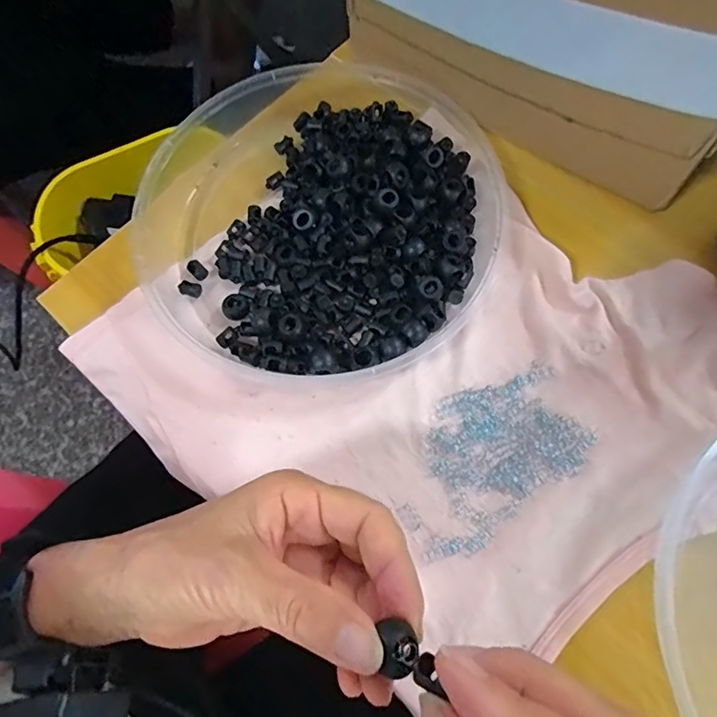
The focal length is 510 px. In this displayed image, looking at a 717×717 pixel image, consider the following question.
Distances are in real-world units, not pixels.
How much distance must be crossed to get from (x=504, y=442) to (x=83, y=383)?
809 mm

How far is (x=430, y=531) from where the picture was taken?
0.29 m

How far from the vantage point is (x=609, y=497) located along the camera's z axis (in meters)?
0.29

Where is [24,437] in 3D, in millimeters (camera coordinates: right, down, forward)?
(-559, 132, 850)

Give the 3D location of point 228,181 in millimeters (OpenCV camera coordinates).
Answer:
(-97, -132, 374)

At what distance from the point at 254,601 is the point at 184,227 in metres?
0.27

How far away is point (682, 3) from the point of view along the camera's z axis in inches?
9.09

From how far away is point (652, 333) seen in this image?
31.3 centimetres

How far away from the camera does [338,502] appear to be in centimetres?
21.2

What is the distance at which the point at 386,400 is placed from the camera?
1.020 ft

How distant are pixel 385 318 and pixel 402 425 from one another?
69mm

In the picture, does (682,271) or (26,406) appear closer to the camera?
(682,271)

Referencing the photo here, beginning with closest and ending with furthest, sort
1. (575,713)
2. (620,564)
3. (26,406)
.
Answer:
(575,713) < (620,564) < (26,406)

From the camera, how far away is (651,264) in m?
0.33

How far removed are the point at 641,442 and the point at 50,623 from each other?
0.31 metres

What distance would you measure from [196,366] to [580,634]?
265 mm

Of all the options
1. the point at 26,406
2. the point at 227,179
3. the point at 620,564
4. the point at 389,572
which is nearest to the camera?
the point at 389,572

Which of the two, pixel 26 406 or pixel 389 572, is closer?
pixel 389 572

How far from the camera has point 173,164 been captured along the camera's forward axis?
40.0 cm

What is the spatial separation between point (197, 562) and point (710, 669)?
257 millimetres

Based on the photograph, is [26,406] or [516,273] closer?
[516,273]

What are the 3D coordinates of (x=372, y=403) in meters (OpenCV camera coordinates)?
(0.009, 0.028, 0.311)

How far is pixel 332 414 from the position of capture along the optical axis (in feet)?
1.02
